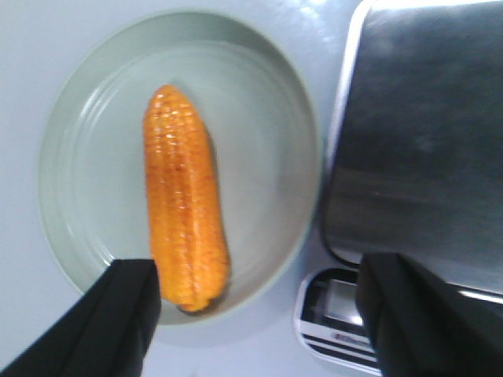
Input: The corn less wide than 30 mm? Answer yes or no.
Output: No.
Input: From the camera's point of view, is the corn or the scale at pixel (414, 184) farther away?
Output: corn
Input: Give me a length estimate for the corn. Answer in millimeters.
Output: 134
